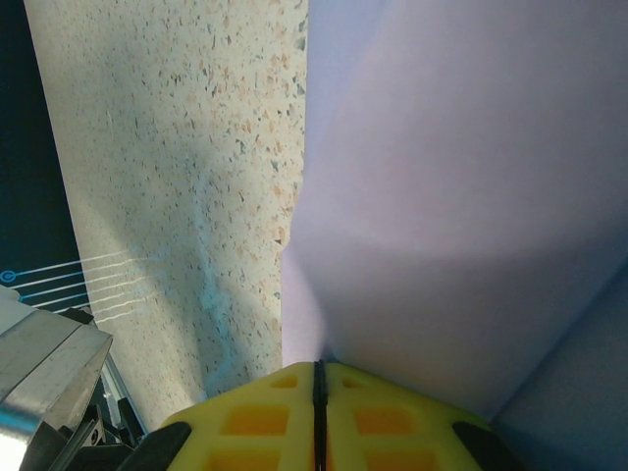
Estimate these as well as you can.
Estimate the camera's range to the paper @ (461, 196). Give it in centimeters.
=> 5.9 centimeters
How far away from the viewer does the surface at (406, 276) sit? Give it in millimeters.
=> 71 millimeters
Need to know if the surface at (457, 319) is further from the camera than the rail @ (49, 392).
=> no
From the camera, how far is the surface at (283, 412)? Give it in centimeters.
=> 6.9 centimeters
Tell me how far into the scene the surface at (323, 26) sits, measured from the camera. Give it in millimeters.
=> 75 millimeters
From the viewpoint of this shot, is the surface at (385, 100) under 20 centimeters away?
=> yes
